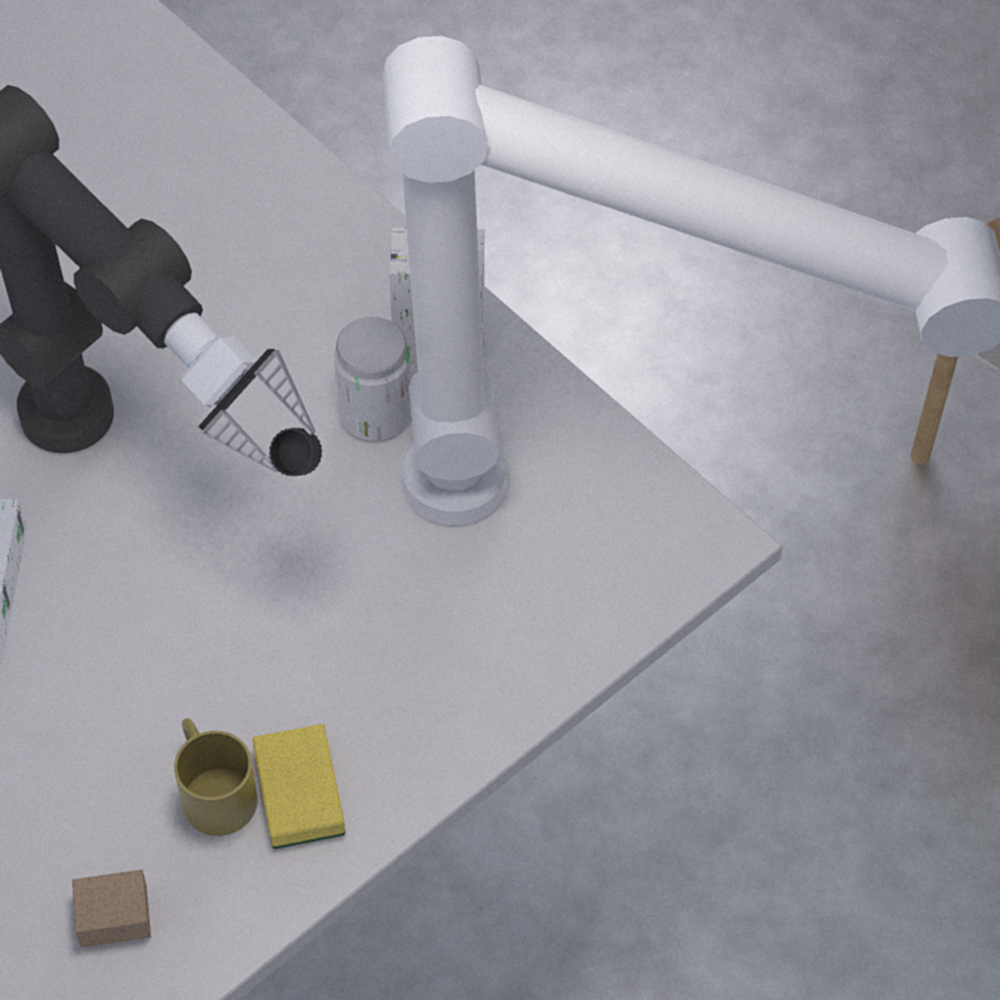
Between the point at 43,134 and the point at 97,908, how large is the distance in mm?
733

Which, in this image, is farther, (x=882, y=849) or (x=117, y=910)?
(x=882, y=849)

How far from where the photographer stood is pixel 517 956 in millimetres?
3005

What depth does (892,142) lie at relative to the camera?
3753mm

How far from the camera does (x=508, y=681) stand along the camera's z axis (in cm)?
247.9

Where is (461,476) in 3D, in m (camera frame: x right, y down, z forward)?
(-0.040, -0.024, 2.520)

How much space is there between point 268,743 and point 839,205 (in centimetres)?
163.3

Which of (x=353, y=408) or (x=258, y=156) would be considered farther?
(x=258, y=156)

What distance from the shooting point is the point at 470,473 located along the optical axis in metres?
2.52

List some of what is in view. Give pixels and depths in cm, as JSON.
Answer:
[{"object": "cap", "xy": [295, 452], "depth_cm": 231.6}, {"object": "jar", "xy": [373, 378], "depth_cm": 254.7}]

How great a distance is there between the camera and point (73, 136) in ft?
9.46

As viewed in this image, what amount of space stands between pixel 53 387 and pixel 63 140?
446 millimetres

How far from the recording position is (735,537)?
257.9 cm

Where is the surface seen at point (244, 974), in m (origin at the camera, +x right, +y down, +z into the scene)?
(-0.243, 0.451, 2.301)

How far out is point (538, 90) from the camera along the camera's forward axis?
3.81 meters

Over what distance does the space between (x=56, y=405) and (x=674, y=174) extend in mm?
800

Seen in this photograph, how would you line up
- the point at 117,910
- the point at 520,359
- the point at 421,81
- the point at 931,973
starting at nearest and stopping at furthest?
1. the point at 421,81
2. the point at 117,910
3. the point at 520,359
4. the point at 931,973

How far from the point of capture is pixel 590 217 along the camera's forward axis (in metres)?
3.66
